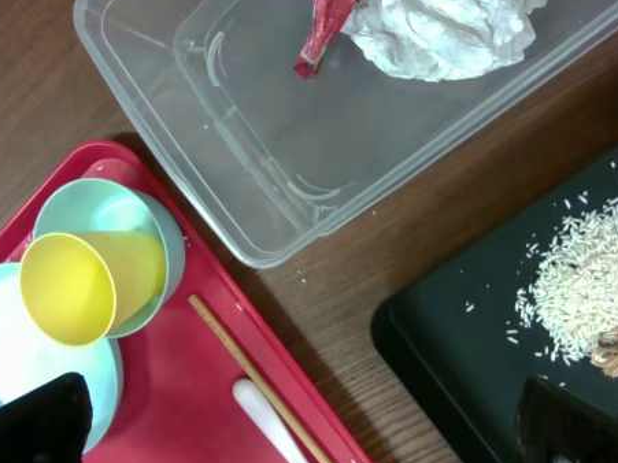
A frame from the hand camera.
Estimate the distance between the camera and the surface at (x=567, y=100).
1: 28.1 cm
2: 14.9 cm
1

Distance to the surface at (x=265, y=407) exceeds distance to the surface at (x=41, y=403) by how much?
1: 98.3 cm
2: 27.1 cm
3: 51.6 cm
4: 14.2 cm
2

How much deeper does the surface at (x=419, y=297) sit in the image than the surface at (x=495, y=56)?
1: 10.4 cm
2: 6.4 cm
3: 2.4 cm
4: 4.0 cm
2

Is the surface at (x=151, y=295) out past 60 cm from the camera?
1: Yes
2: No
2

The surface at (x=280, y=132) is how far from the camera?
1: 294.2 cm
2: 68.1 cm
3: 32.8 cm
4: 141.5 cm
3

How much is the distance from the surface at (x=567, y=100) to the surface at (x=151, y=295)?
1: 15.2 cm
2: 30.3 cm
2

